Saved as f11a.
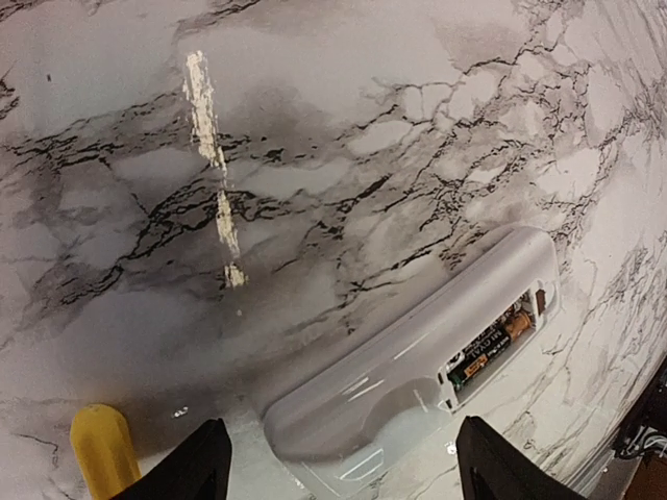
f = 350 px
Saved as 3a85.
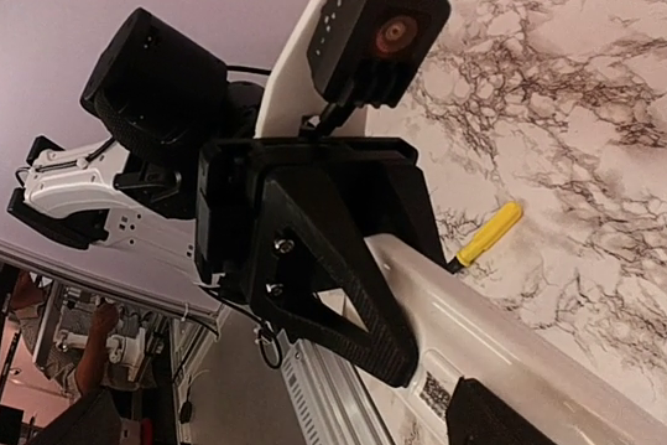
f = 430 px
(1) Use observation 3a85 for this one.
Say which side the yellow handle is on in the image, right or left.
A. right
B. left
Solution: A
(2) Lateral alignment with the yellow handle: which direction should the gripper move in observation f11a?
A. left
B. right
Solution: A
